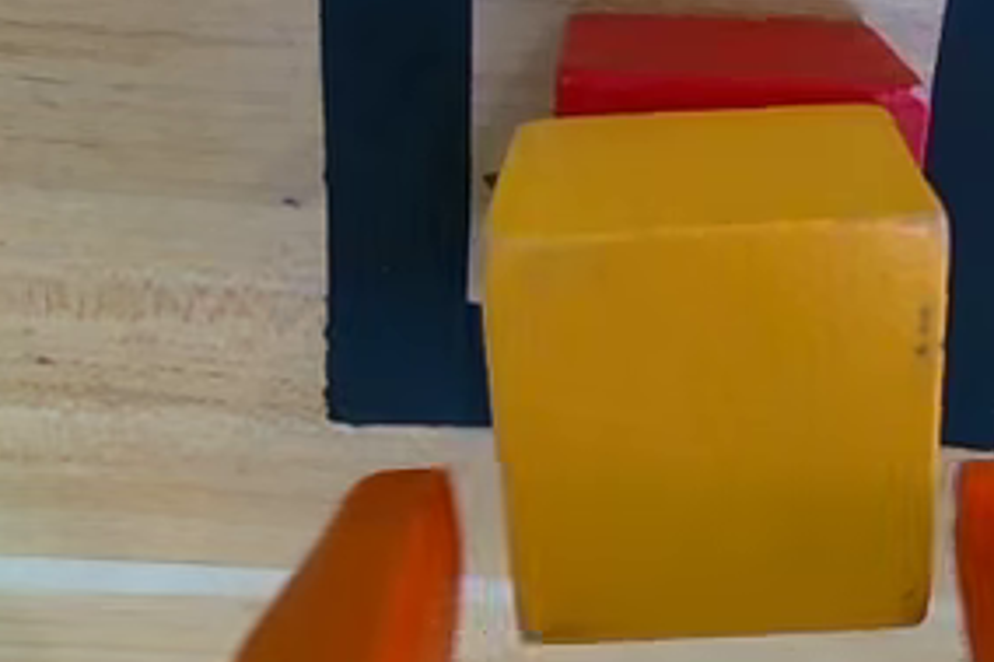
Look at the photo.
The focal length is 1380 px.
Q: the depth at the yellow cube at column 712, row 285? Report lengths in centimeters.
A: I'd say 11.0 cm.
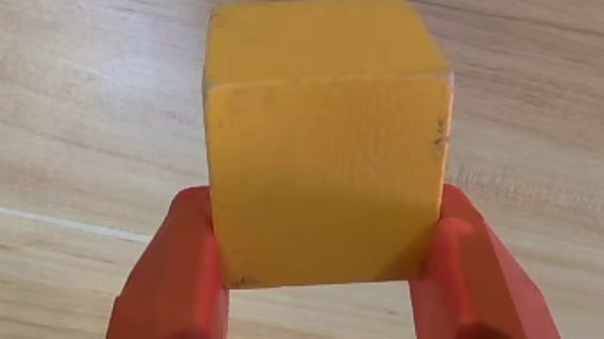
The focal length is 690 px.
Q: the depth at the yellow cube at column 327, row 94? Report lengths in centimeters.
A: I'd say 11.1 cm.
